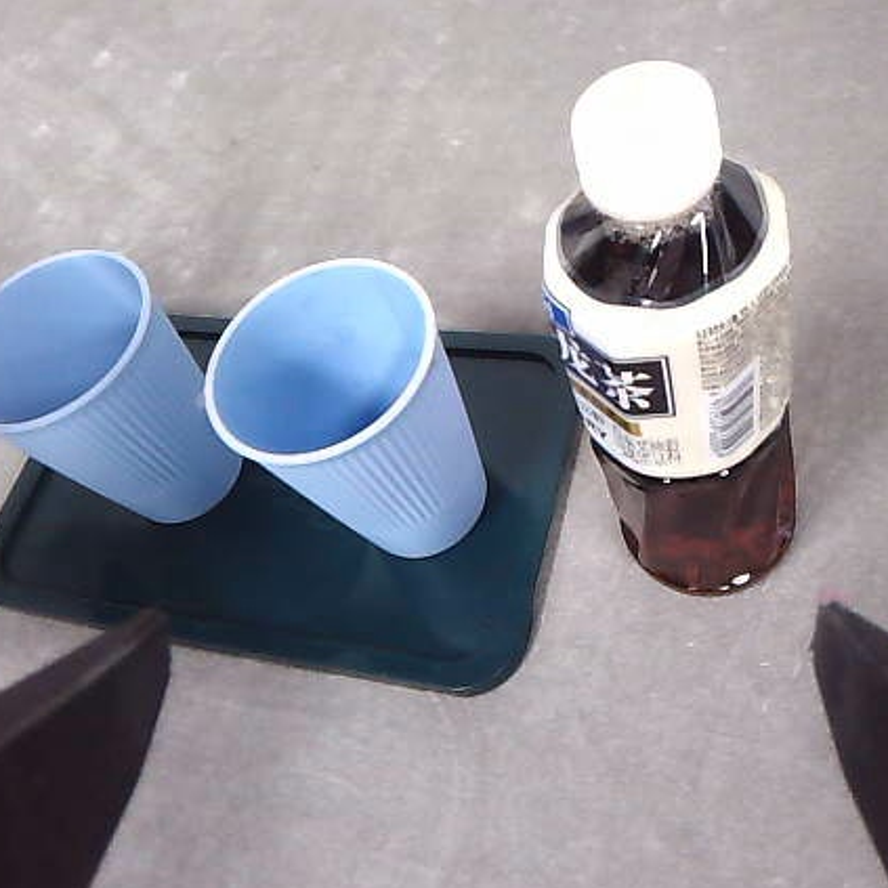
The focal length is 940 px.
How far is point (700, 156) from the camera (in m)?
0.200
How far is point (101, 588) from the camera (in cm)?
41.9
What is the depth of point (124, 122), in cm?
60.1
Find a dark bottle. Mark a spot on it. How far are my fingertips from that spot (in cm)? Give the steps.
Where the fingertips would meet: pixel (498, 637), depth ≈ 12.3 cm
Dark bottle: pixel (674, 362), depth ≈ 22.4 cm
Ahead = object depth - fingertip depth = 22.4 - 12.3 = 10.1 cm
Right of the fingertips ≈ 4.3 cm
Down from the fingertips ≈ -4.1 cm
Distance = sqrt(ahead^2 + right^2 + down^2) = sqrt(10.1^2 + 4.3^2 + (-4.1)^2) = 11.7 cm
